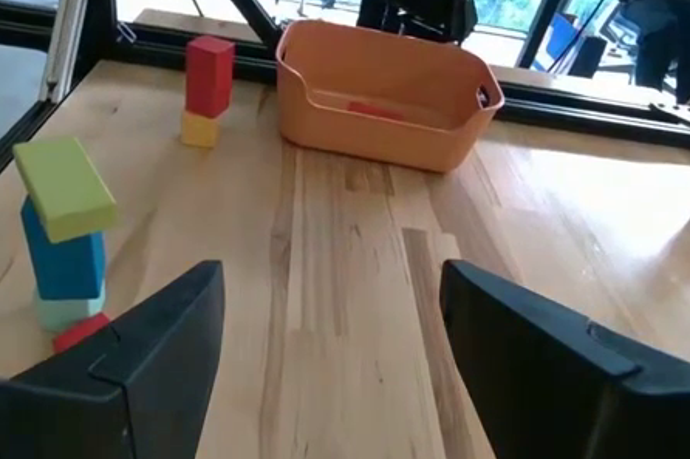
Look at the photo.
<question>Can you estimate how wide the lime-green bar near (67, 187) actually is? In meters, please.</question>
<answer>0.029</answer>
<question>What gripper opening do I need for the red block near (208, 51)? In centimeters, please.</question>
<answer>3.6</answer>
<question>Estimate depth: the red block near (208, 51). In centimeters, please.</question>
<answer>40.6</answer>
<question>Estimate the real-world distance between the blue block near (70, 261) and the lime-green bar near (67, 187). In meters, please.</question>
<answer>0.045</answer>
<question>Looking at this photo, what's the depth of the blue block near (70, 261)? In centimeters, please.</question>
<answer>24.7</answer>
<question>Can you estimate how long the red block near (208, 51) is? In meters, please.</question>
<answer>0.067</answer>
